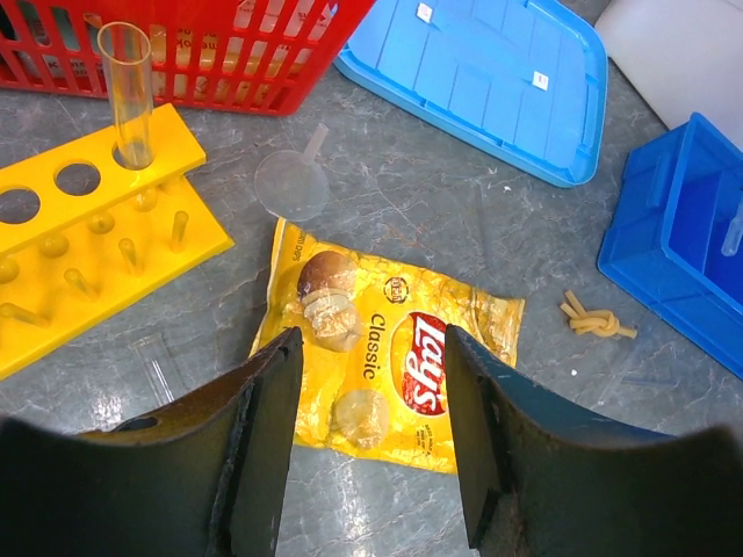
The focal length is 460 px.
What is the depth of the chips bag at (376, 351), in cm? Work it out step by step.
True span ≈ 16.1 cm
Opposite edges: (342, 452), (406, 265)
Span in pixels = √((406 − 342)² + (452 − 265)²) = 198 px
Depth = focal length × true span / span in pixels = 460 × 16.1 / 198 = 37.4 cm
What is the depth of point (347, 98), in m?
0.428
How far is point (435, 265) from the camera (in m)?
0.428
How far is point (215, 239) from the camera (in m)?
0.340
